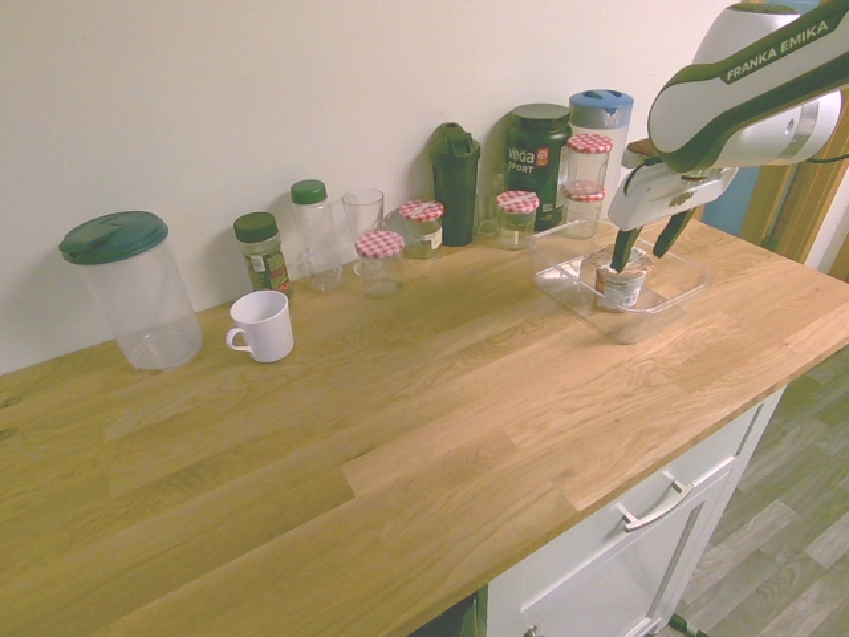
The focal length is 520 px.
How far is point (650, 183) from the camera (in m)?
0.64
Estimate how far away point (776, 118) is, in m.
0.49
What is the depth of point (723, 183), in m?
0.72
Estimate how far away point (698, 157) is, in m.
0.50
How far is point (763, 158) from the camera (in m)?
0.52
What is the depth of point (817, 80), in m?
0.39
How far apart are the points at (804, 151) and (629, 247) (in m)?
0.24
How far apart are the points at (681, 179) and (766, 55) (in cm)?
24.8
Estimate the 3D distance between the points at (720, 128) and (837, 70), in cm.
9.8
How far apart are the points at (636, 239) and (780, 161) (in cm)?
21.0
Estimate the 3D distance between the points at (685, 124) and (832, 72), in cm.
12.5
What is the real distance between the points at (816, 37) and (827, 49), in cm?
1.3
